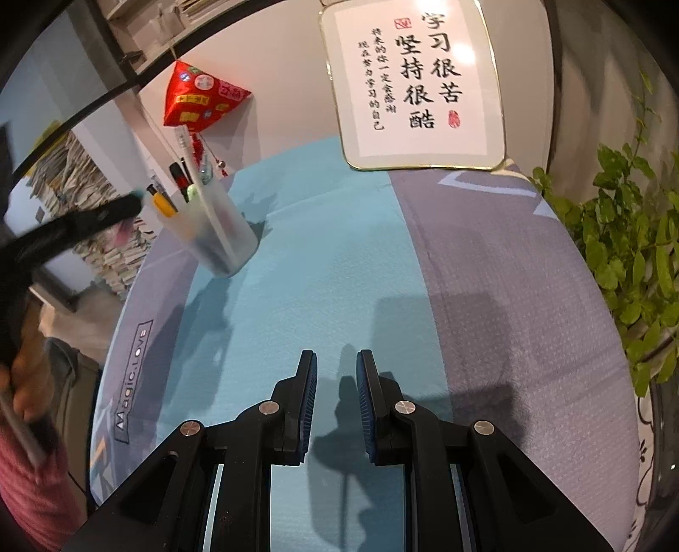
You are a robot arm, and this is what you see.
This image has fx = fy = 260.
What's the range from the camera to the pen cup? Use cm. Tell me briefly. About 23.1 centimeters from the camera.
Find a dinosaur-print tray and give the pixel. No dinosaur-print tray in view, so I can't say.
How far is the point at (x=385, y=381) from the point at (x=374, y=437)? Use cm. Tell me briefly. Estimated: 2.9 centimeters.
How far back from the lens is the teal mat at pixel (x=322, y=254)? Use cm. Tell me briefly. Roughly 23.9 centimeters from the viewpoint.
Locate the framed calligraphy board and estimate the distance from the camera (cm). (x=416, y=80), 20.7 centimeters
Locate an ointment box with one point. I don't see the ointment box anywhere in the frame.
